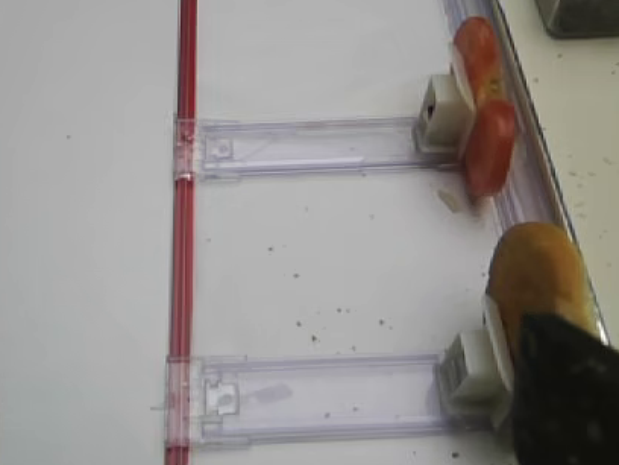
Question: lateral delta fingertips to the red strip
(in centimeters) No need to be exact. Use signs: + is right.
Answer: -3

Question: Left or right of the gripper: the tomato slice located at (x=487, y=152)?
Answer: right

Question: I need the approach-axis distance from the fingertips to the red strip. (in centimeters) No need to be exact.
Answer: 21

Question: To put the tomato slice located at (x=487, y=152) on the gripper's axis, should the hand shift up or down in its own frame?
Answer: down

